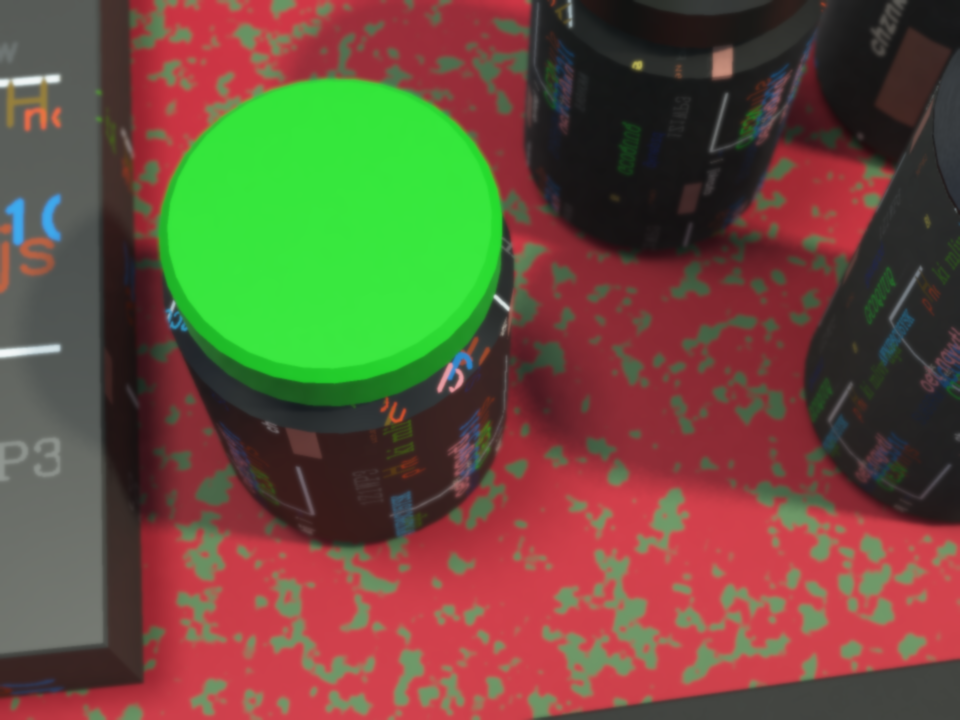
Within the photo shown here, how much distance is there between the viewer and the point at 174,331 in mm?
293

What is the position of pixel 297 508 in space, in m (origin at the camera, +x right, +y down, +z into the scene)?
(-0.040, 0.032, 0.336)

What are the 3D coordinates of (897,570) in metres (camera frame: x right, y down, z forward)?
(0.097, 0.049, 0.357)

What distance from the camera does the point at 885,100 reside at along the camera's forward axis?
0.377m

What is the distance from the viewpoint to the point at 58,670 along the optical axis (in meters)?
0.325

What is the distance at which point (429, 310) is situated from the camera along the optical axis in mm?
274

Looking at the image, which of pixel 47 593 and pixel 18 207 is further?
pixel 18 207

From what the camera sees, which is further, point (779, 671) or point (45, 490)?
point (779, 671)

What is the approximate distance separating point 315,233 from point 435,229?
22mm

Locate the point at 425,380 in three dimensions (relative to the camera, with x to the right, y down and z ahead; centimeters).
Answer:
(-1.0, 0.4, 28.6)

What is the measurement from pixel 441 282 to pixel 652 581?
11.3cm

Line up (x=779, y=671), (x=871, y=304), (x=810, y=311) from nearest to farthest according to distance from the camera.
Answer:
(x=871, y=304) → (x=779, y=671) → (x=810, y=311)

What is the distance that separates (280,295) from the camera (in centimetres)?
27.5

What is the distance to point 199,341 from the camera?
28.0 centimetres

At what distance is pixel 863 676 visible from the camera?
0.312 meters

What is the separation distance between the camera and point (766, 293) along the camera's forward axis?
1.261ft

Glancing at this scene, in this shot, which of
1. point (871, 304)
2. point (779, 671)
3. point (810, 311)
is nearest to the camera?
point (871, 304)

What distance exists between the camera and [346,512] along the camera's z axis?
33.2cm

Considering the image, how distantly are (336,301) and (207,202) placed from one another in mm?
31

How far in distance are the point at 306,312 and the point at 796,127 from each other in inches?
7.08

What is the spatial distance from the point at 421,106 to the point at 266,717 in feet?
0.468

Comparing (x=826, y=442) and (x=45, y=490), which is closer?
(x=45, y=490)

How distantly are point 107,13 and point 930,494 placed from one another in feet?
0.746
